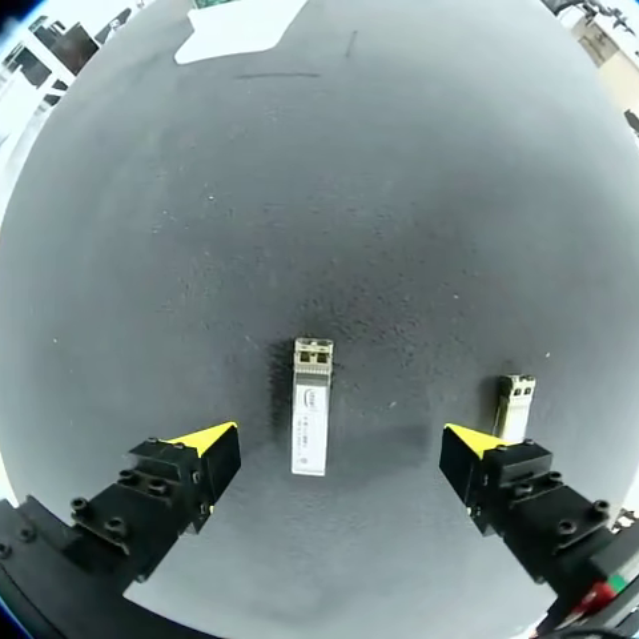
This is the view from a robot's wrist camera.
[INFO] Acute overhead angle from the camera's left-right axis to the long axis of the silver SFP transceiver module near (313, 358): 86 degrees
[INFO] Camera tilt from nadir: 3 degrees
